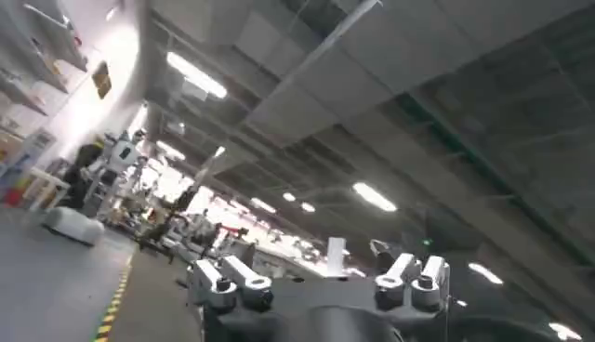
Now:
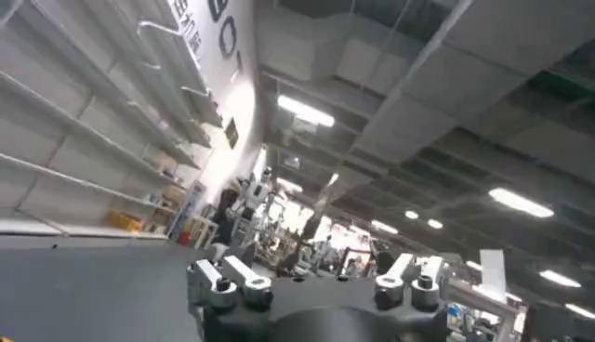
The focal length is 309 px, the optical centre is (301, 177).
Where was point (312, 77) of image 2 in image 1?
[208, 41]
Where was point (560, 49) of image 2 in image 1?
[419, 77]
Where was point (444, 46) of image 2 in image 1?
[336, 48]
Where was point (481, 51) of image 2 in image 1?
[364, 61]
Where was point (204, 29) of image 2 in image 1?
out of view
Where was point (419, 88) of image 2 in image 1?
[310, 81]
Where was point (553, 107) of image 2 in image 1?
[410, 123]
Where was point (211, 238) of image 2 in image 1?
[57, 200]
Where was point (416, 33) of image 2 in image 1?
[318, 27]
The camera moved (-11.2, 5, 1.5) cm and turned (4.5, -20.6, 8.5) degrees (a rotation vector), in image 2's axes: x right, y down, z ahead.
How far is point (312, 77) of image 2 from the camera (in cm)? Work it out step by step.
In image 1: (208, 41)
Lens distortion: small
Without the rotation = (208, 41) rotated by (-4.5, 20.6, -8.5) degrees = (307, 81)
Parallax in x = 307 − 312 = -5 px, too small to triangulate
Depth ≈ 575.9 cm
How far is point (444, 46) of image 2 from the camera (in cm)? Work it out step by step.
In image 1: (336, 48)
Lens distortion: small
Without the rotation = (336, 48) rotated by (-4.5, 20.6, -8.5) degrees = (435, 52)
Parallax in x = 435 − 444 = -9 px, too small to triangulate
Depth ≈ 341.0 cm
